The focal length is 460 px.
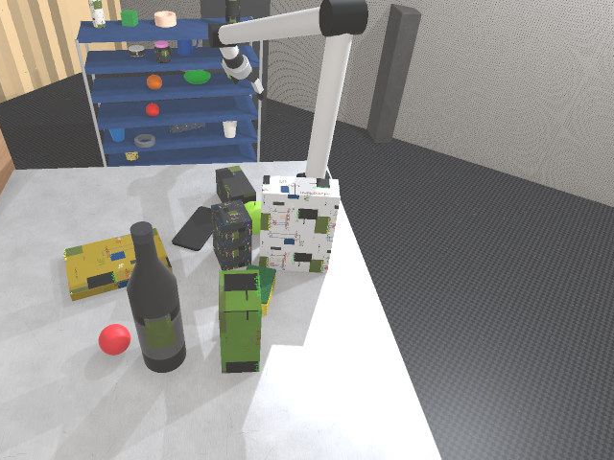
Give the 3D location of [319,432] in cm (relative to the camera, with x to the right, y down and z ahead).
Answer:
(2.0, 32.5, 73.7)

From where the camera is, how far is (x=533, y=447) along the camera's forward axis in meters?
1.627

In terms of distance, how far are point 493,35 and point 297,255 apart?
2222 millimetres

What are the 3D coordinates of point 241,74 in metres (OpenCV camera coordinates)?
(-0.184, -0.433, 1.263)

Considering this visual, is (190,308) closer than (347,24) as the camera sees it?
No

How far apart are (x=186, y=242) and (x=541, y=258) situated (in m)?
1.982

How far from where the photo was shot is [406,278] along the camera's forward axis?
2.185 m

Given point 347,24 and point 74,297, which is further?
point 74,297

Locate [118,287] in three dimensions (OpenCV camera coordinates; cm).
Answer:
(-38.7, 11.7, 91.3)

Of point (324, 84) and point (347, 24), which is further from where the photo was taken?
point (324, 84)

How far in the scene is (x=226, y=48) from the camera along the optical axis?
117.1 cm

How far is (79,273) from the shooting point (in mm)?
911

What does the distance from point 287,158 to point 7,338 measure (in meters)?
2.234

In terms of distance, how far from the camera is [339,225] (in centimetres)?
113.7

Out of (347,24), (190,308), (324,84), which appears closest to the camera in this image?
(347,24)

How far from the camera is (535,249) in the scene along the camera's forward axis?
243.3 cm

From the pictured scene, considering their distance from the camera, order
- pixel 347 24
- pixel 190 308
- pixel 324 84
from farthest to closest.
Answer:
pixel 190 308, pixel 324 84, pixel 347 24

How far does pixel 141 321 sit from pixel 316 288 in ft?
1.280

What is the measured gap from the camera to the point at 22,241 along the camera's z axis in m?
0.992

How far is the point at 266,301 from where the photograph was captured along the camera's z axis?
878mm

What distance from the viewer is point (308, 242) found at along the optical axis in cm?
94.9

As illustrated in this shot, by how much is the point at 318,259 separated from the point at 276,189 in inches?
7.59

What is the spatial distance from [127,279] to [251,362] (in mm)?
327
